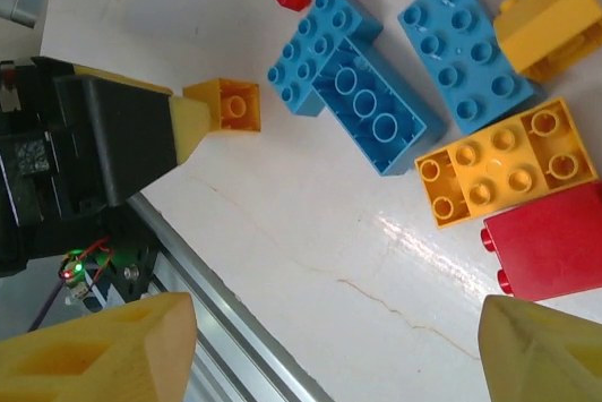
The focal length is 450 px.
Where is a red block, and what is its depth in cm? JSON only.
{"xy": [568, 241], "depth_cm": 14.3}
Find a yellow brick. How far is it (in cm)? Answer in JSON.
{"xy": [549, 28], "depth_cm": 14.7}
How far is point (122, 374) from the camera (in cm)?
6.4
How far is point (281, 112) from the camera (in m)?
0.273
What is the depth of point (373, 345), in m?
0.229
